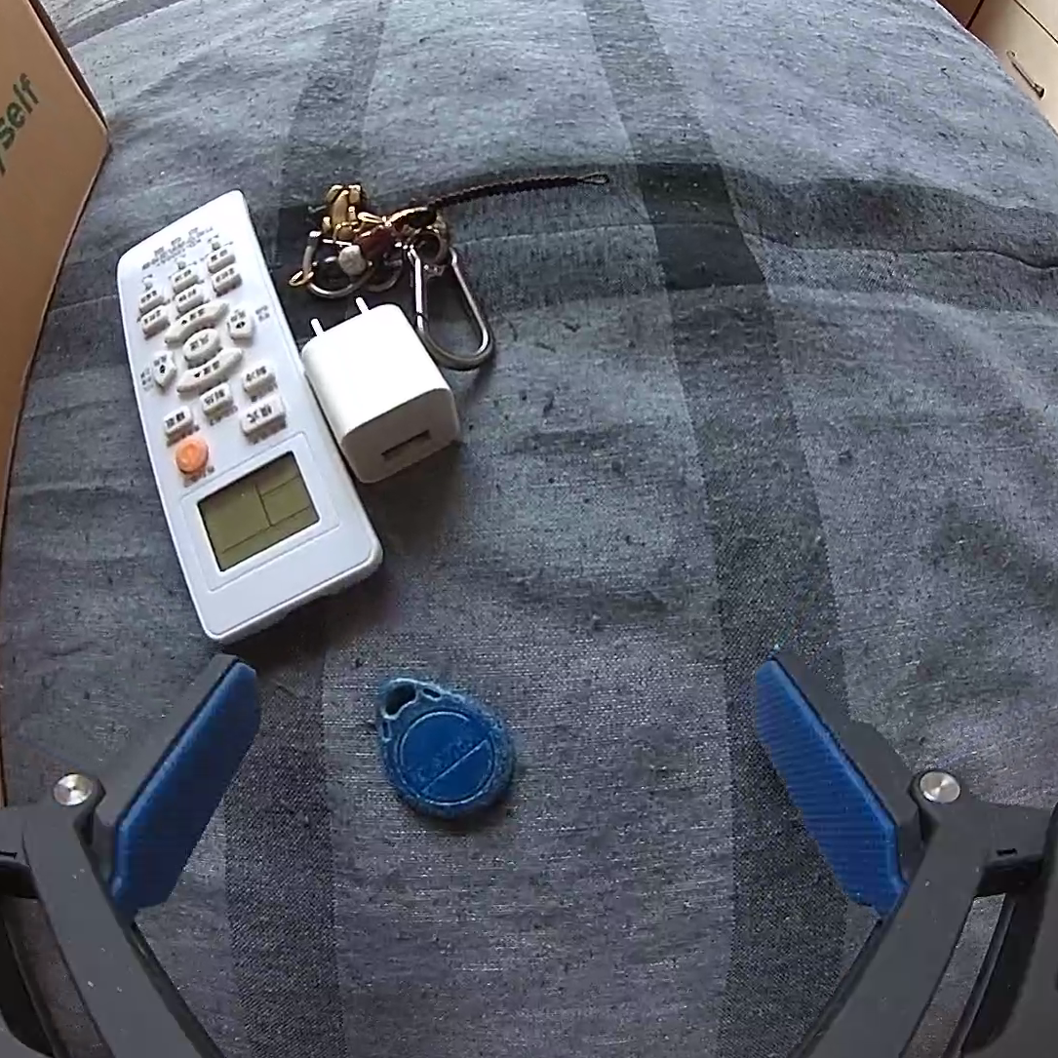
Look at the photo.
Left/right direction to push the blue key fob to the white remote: left.
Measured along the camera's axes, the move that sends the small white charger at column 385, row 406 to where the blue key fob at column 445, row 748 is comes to 0.013 m to the right, 0.071 m down and 0.008 m back.
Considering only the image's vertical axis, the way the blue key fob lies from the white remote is down.
